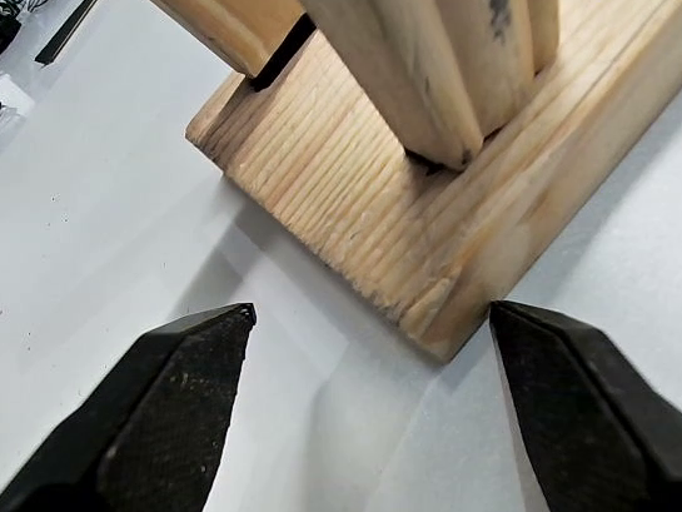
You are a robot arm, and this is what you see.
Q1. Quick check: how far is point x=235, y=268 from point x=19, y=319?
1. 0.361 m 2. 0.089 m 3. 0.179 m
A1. 3. 0.179 m

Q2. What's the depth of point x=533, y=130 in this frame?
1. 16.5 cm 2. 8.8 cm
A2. 2. 8.8 cm

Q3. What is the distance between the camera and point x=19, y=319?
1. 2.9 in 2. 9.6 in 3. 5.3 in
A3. 2. 9.6 in

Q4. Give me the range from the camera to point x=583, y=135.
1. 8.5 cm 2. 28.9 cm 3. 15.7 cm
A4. 1. 8.5 cm

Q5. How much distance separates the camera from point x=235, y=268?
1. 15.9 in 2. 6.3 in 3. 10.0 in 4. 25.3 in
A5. 2. 6.3 in

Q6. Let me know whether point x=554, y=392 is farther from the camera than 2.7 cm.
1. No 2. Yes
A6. 2. Yes

